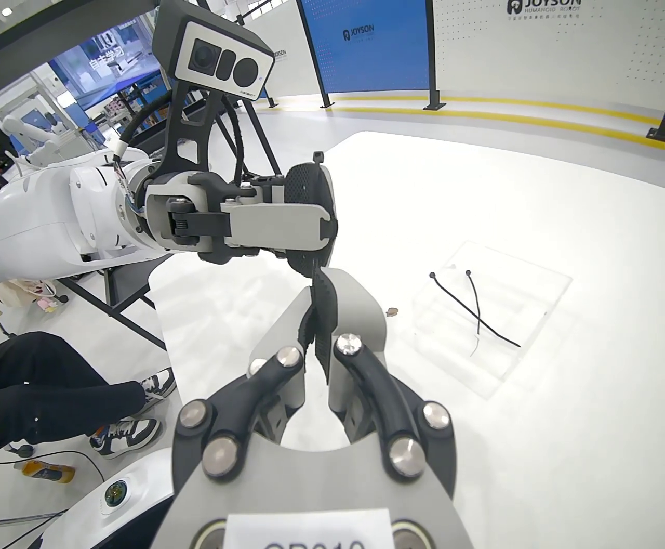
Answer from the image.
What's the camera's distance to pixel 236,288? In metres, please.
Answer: about 0.370 m
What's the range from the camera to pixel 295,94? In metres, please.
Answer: about 2.647 m
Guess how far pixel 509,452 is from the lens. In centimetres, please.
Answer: about 17.1 cm
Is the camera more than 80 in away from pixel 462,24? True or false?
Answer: false
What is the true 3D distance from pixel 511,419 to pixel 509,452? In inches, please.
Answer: about 0.9 in
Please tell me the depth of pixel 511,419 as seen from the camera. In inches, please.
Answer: about 7.2 in
